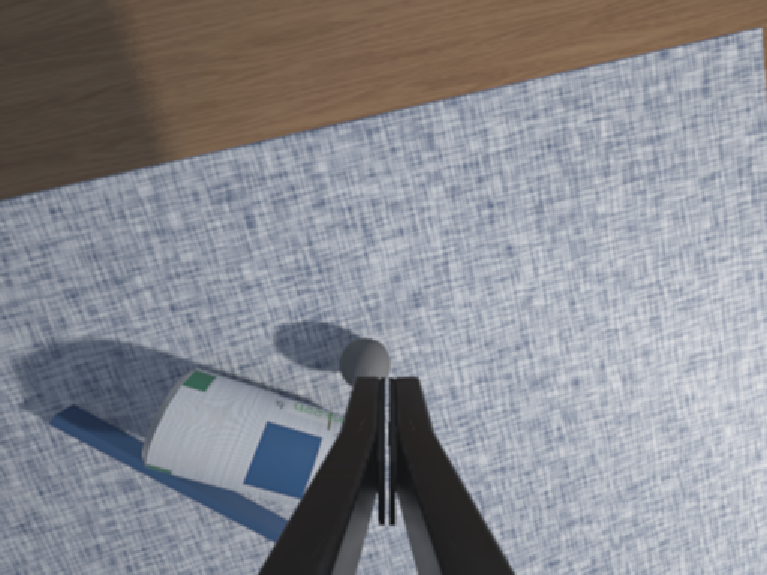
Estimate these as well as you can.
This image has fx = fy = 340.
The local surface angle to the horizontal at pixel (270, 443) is 32 deg.
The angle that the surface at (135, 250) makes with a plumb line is 90 deg.
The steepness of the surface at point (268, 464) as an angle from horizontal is 11 deg.
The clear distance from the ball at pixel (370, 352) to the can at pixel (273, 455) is 22 mm.
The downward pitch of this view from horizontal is 80 deg.
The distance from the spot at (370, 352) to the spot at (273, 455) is 91 mm.
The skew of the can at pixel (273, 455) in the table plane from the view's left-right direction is 22 deg.
